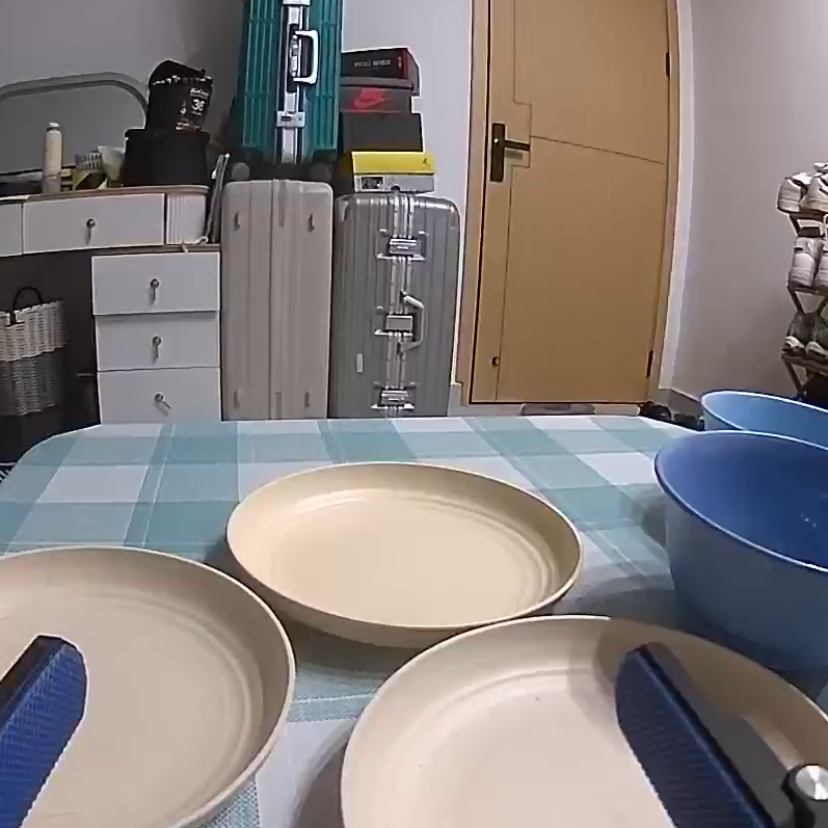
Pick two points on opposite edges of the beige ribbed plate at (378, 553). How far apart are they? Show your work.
Physical size: about 23.1 cm
Edges: (233, 555), (581, 555)
Size in pixels = 581 - 233 = 348 px
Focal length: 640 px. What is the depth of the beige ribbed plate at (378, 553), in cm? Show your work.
Depth = focal length * physical size / size in pixels = 640 * 23.1 / 348 = 42.5 cm
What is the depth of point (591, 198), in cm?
264.3
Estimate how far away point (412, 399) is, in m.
2.19
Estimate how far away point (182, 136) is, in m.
1.82
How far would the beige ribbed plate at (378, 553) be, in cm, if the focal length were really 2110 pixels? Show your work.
Depth = focal length * physical size / size in pixels = 2110 * 23.1 / 348 = 140.1 cm
